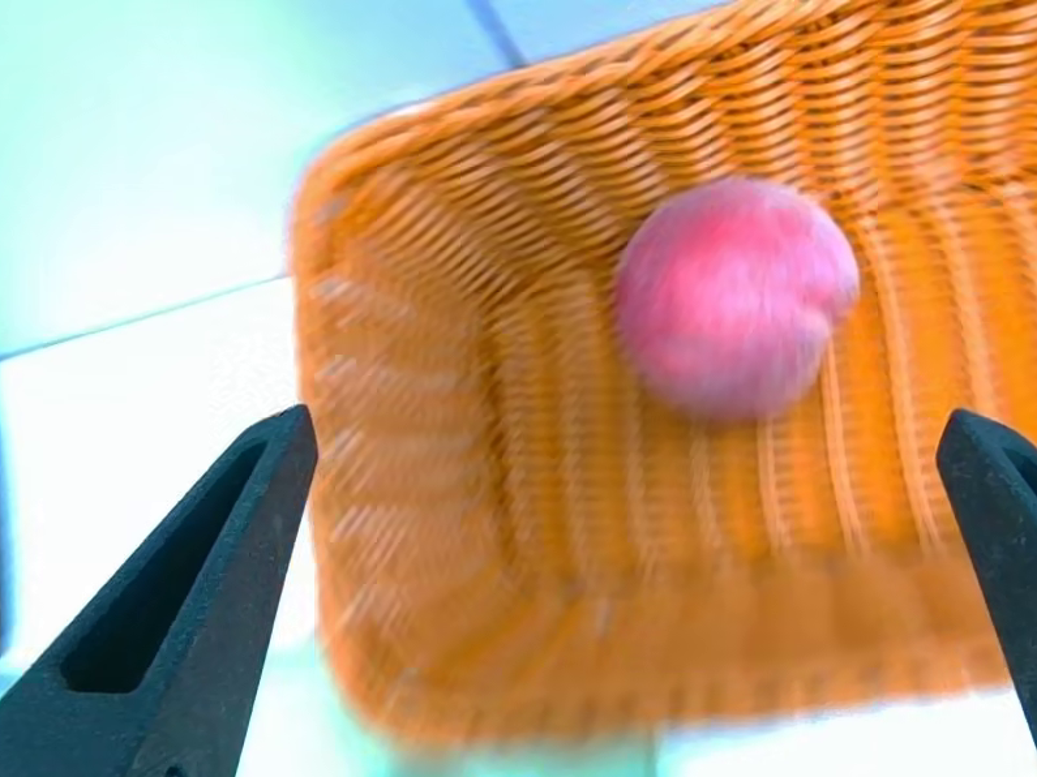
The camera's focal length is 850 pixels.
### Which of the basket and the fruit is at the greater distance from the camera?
The basket

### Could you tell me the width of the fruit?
Around 68 mm

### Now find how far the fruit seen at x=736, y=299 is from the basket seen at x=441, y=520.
Around 128 mm

